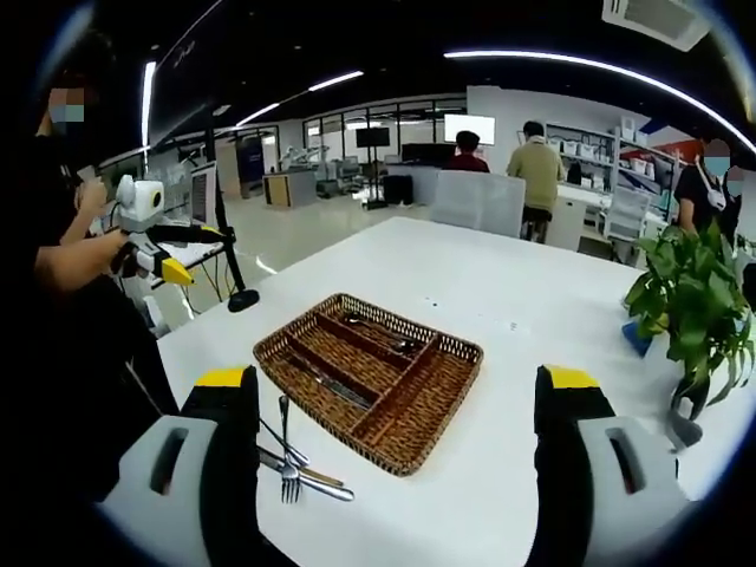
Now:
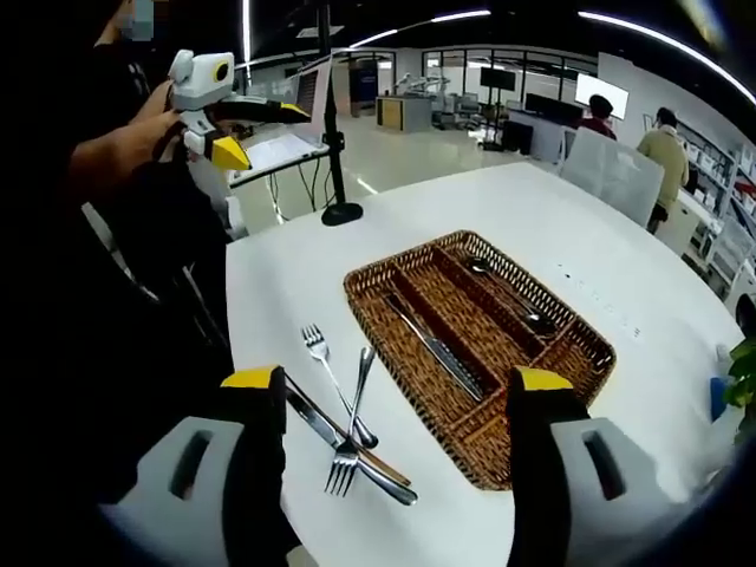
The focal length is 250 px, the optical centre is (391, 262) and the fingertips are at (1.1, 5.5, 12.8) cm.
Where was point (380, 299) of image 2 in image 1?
[284, 360]
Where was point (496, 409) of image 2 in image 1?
[388, 415]
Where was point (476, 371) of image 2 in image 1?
[365, 394]
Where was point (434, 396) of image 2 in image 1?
[338, 418]
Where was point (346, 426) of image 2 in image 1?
[282, 454]
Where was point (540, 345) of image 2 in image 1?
[408, 362]
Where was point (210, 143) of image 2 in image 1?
[160, 262]
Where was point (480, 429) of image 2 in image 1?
[379, 432]
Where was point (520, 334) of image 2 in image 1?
[394, 359]
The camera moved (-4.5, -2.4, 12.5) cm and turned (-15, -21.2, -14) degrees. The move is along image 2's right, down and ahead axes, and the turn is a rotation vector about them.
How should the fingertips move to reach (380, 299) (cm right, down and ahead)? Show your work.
Match in image 1: (284, 360)
Lens distortion: too large to triangulate
Depth ≈ 38.6 cm
Right of the camera = (x - centre x) × depth / focal length = (380 - 391) × 38.6 / 250 = -1.7 cm
Down from the camera = (y - centre y) × depth / focal length = (299 - 262) × 38.6 / 250 = 5.7 cm
Offset = (right, down, depth) - fingertips = (-1.7, 5.7, 38.6) - (1.1, 5.5, 12.8) = (-2.8, 0.2, 25.8) cm
Between the fingers? no
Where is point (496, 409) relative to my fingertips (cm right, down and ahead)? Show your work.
Match in image 1: (388, 415)
Lens distortion: too large to triangulate
Depth ≈ 23.9 cm
Right of the camera ≈ 12.4 cm
Down from the camera ≈ 17.4 cm
Offset = (right, down, depth) - fingertips = (12.4, 17.4, 23.9) - (1.1, 5.5, 12.8) = (11.3, 11.9, 11.1) cm
Between the fingers? no
